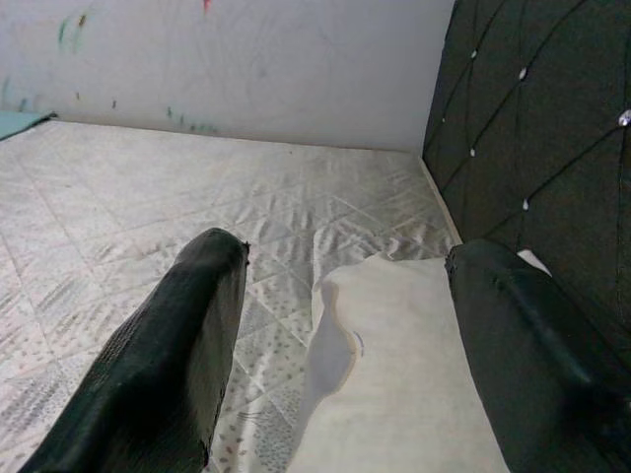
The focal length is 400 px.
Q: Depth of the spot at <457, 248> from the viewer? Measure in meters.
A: 0.105 meters.
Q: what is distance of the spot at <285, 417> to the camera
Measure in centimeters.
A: 49.9 centimeters.
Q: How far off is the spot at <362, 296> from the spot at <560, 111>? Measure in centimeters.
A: 37.3 centimeters.
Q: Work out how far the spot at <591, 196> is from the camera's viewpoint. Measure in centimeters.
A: 47.7 centimeters.
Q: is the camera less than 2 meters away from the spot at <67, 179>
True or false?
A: True.
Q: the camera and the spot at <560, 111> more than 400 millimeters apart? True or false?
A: True.
